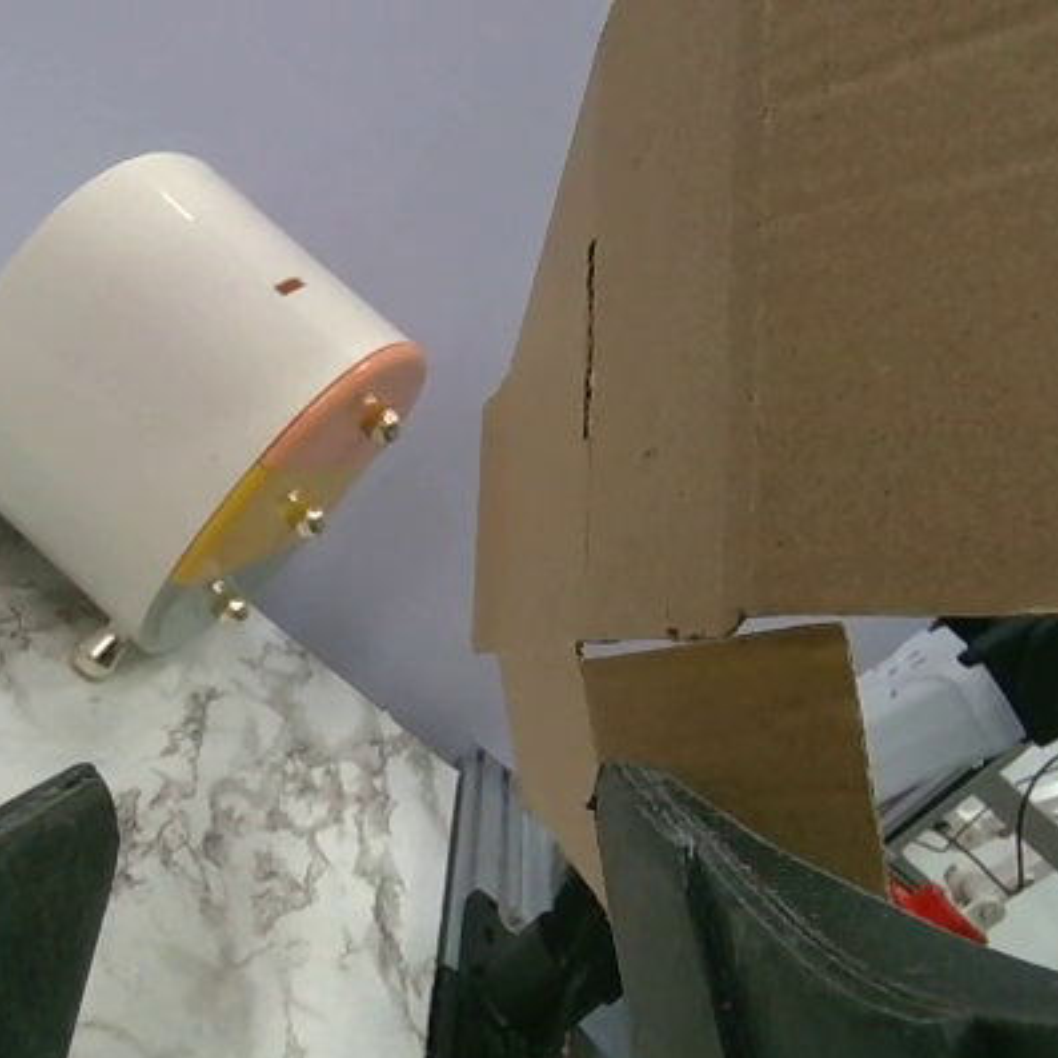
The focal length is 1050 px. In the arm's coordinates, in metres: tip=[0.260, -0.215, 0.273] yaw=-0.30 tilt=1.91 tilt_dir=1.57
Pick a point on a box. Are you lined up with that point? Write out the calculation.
Box: pixel (883, 339)
Spot straight below the gripper: below the image
Offset right in the image ≈ 0.012 m
Offset up in the image ≈ -0.002 m
Image right, in the arm's axes = (cos(yaw), sin(yaw)) = (cos(-0.30), sin(-0.30)) = (0.955, -0.296)
Image up, in the arm's axes = (-sin(yaw), cos(yaw)) = (0.296, 0.955)
Move = offset right × image right + offset up × image up = 0.012 × (0.955, -0.296) + (-0.002) × (0.296, 0.955) = (0.011, -0.005) m
Goal = tip + move = (0.260, -0.215) + (0.011, -0.005) = (0.271, -0.220) m
Distance to move = √(0.011² + (-0.005)²) = 0.012 m
Lined up (within 0.02 m)? 0.012 < 0.02, so yes
